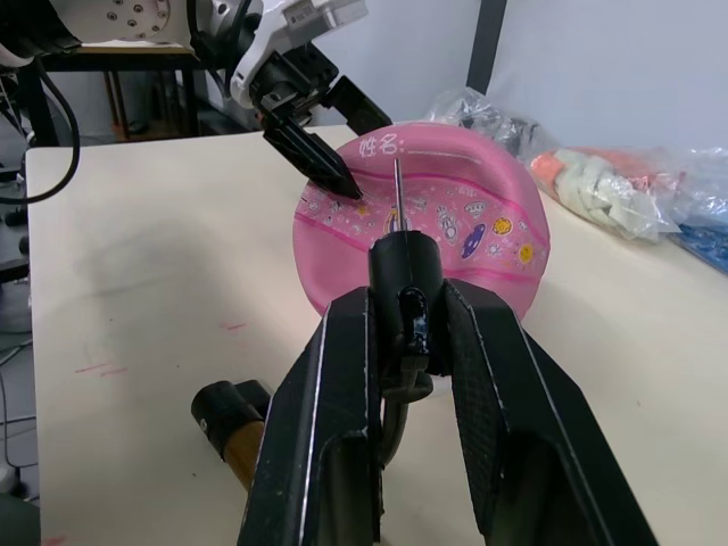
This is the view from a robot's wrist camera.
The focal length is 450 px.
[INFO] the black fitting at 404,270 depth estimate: 0.093 meters
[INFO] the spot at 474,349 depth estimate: 0.071 meters
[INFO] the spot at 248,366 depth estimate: 0.313 meters
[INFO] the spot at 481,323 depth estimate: 0.074 meters
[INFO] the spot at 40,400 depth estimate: 0.275 meters
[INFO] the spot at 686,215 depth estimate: 0.503 meters
